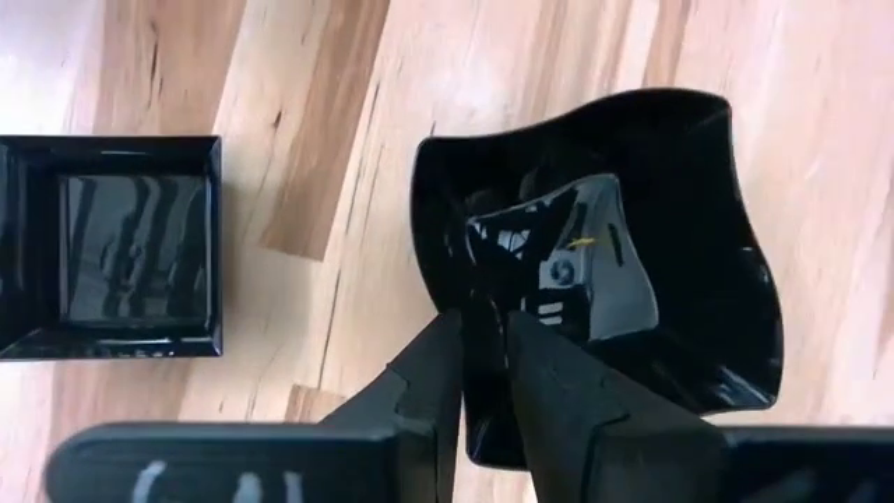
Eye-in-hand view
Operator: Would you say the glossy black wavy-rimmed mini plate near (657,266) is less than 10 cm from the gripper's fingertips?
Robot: Yes.
